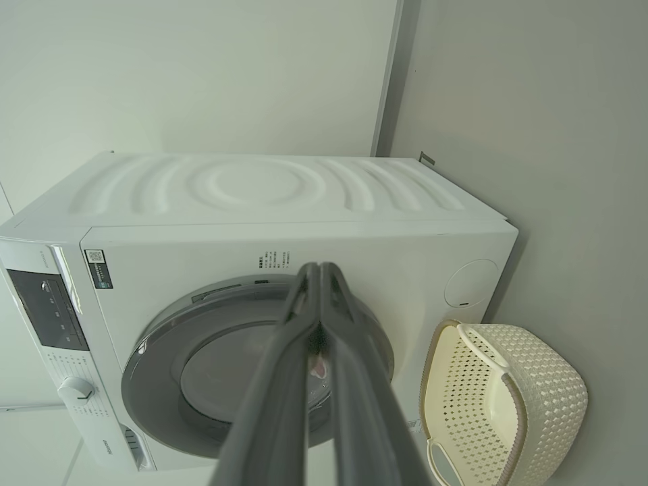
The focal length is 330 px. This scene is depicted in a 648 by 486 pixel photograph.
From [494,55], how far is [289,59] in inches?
19.93

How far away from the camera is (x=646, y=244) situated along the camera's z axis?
0.429m

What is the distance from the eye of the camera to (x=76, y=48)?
2.620 feet

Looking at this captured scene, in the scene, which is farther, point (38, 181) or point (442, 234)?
point (38, 181)

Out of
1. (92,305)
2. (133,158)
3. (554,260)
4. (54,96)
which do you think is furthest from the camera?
(54,96)

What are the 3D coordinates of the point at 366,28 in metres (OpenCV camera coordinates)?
(0.113, -0.583, 0.952)

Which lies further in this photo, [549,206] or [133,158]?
[133,158]

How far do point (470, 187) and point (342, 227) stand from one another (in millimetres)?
388

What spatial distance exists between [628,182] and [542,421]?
344 millimetres

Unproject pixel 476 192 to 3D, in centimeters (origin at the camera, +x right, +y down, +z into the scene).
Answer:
(33.4, -11.2, 76.0)

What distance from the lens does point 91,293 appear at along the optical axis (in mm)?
465

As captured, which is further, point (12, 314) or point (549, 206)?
point (12, 314)

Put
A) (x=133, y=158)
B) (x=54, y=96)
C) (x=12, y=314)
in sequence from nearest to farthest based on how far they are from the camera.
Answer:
(x=133, y=158)
(x=54, y=96)
(x=12, y=314)

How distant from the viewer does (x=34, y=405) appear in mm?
1353

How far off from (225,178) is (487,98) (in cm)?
57.9

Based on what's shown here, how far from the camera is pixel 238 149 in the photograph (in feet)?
3.334

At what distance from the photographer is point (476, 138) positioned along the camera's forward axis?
772 millimetres

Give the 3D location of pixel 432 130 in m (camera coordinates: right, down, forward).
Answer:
(0.293, -0.306, 0.949)

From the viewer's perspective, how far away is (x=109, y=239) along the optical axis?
445 millimetres

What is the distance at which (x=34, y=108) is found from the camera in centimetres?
83.0

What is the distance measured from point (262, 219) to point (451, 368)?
468 mm

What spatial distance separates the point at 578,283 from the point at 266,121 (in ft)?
2.785

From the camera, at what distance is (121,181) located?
0.607 m
